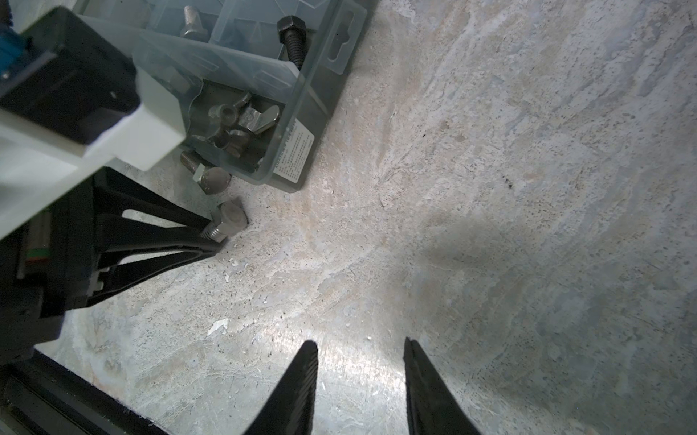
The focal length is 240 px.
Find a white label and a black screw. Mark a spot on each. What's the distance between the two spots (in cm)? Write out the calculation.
White label: at (298, 144), depth ≈ 16.3 cm
Black screw: at (291, 26), depth ≈ 19.0 cm
Gap in the image plane ≈ 9.4 cm
Depth gap = 19.0 − 16.3 = 2.7 cm
Distance = √(gap in the image plane² + depth gap²) = √(9.4² + 2.7²) = 9.8 cm
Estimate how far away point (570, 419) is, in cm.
12.2
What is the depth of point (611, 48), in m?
0.14
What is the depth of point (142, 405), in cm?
20.4
